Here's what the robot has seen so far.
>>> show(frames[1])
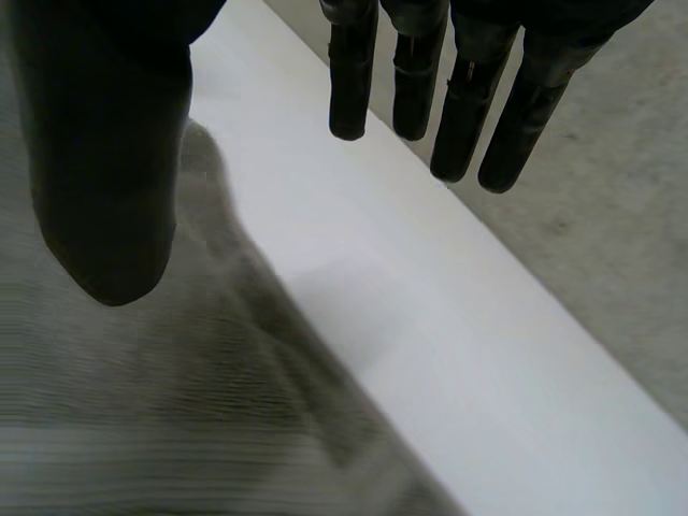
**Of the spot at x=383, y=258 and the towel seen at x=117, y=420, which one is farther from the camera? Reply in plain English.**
I think the spot at x=383, y=258.

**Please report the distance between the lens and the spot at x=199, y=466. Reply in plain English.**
8.3 in from the camera.

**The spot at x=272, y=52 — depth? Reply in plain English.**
Roughly 26.6 in from the viewpoint.

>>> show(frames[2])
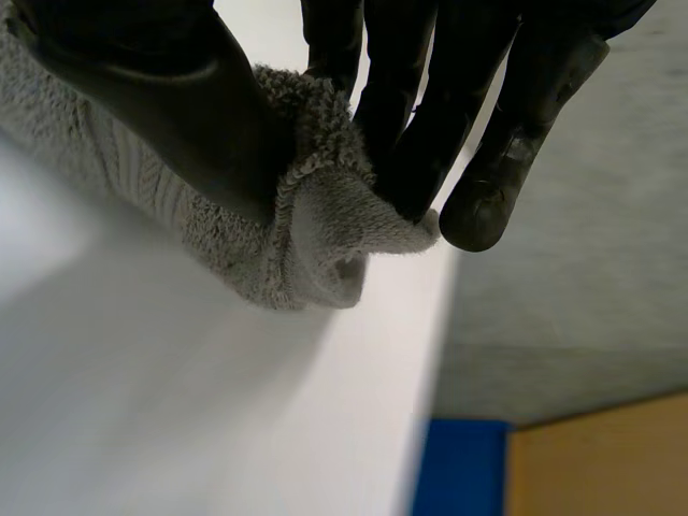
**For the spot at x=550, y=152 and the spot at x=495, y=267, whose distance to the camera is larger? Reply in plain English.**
Farther: the spot at x=495, y=267

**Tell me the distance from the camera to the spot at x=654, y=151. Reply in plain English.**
21.5 in or so.

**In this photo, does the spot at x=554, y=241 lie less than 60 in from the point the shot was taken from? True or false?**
True.

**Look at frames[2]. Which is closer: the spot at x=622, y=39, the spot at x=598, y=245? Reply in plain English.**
I'd say the spot at x=622, y=39.

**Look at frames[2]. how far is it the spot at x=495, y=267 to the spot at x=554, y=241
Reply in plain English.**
roughly 4.0 in

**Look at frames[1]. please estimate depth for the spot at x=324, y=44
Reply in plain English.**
Estimated at 29.6 in.

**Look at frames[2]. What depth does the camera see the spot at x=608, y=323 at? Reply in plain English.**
Close to 28.6 in.

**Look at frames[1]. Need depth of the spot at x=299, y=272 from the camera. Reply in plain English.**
The depth is 14.0 in.

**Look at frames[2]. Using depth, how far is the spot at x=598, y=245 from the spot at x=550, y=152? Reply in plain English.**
They're about 6.9 in apart.

